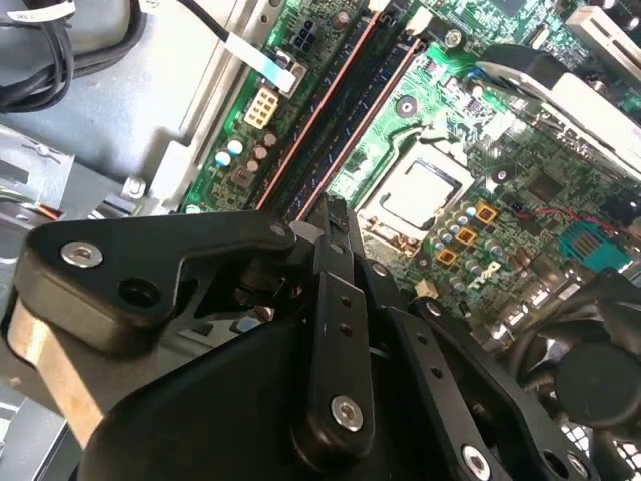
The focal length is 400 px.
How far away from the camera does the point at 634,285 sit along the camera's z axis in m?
0.20

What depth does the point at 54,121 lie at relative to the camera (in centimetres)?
22.9

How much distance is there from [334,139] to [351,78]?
3.1 centimetres

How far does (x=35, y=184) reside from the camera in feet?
0.61

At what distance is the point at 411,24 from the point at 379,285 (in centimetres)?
13.1

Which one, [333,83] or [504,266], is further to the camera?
[504,266]

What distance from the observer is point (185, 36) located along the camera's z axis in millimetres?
209

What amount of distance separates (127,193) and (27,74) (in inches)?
3.18

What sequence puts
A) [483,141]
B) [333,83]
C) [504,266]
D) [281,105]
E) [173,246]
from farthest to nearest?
1. [504,266]
2. [483,141]
3. [281,105]
4. [333,83]
5. [173,246]

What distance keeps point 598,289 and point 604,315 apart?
0.02 metres

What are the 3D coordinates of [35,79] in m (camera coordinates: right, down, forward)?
(-0.141, -0.079, 0.194)

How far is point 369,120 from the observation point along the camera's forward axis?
194 millimetres

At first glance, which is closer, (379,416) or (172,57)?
(379,416)

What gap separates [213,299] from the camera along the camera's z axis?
0.10 metres

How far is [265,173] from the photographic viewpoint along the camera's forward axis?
0.736 feet

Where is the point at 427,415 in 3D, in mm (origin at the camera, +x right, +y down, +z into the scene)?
(19, 31, 70)

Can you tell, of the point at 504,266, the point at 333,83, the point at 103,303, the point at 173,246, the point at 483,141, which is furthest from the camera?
the point at 504,266

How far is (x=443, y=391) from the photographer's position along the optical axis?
0.251ft

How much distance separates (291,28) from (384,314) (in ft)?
0.51

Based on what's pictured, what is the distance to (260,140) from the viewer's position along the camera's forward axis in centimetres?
21.4

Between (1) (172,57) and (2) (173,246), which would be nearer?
(2) (173,246)

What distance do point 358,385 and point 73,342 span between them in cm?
4.8

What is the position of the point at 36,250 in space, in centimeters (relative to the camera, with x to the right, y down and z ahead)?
(-4.7, 0.2, 6.5)
